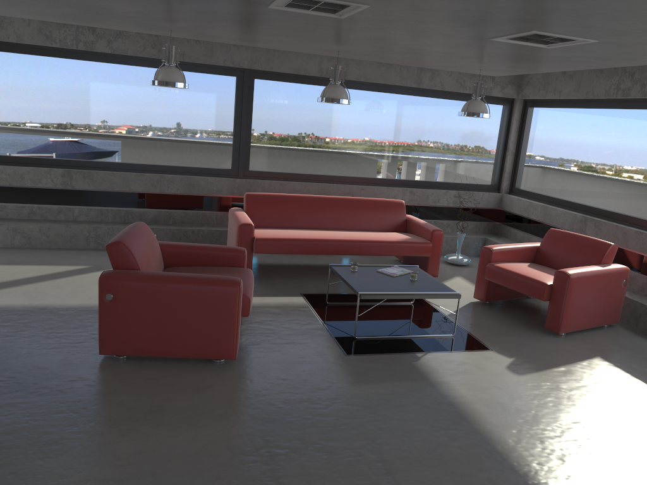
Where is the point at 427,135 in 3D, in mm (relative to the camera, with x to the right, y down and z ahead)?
(1598, -1646, 8614)

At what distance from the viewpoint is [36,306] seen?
5.12 meters

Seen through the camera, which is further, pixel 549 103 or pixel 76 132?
pixel 549 103

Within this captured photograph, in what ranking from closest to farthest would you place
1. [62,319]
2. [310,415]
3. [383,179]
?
[310,415]
[62,319]
[383,179]

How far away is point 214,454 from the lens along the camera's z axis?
10.5 ft

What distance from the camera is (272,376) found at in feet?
13.8

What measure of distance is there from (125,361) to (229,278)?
100 centimetres

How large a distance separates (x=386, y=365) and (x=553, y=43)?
2885mm

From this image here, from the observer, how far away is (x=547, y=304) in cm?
663

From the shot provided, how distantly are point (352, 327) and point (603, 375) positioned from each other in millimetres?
2202

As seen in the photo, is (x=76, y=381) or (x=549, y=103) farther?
(x=549, y=103)

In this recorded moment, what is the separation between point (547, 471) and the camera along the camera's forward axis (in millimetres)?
3313

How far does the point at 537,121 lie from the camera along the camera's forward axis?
336 inches

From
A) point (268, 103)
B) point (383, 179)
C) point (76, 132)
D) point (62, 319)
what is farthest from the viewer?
point (383, 179)

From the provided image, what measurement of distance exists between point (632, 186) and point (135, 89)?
20.9 feet

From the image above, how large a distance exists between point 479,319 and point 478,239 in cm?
312

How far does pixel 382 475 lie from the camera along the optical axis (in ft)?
10.3

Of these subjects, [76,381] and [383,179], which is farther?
[383,179]

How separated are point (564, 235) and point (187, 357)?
175 inches

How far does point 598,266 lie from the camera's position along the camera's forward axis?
18.8 feet

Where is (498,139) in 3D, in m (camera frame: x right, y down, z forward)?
(2.80, -1.65, 8.96)

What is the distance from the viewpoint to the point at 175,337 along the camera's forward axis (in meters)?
4.20

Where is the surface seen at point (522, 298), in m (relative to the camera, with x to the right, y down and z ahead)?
(2.41, 0.68, 6.76)
